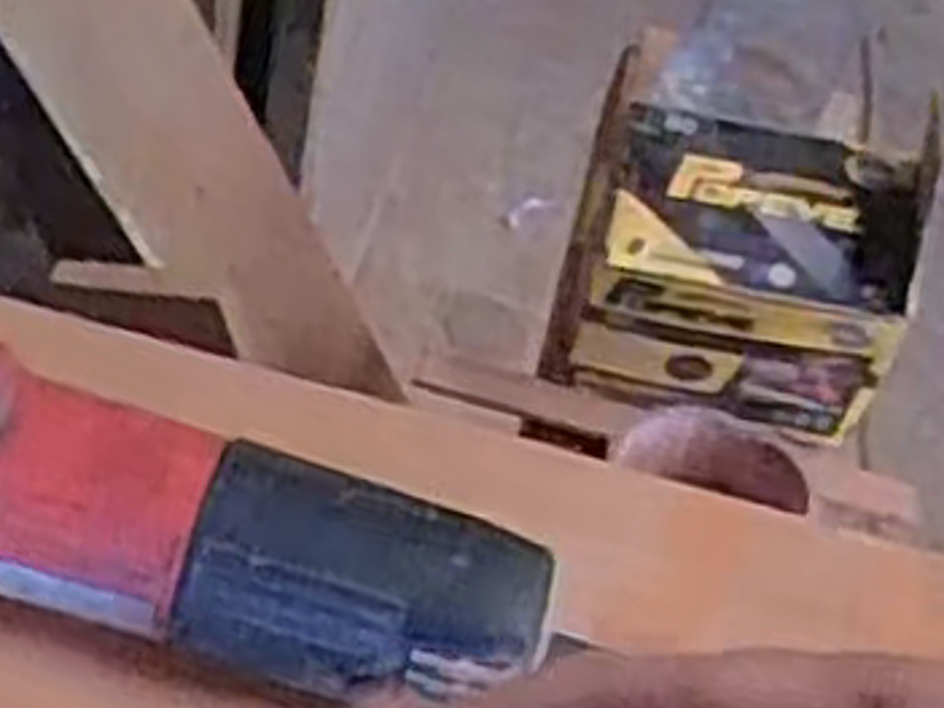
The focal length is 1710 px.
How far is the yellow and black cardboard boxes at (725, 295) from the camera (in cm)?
78.0
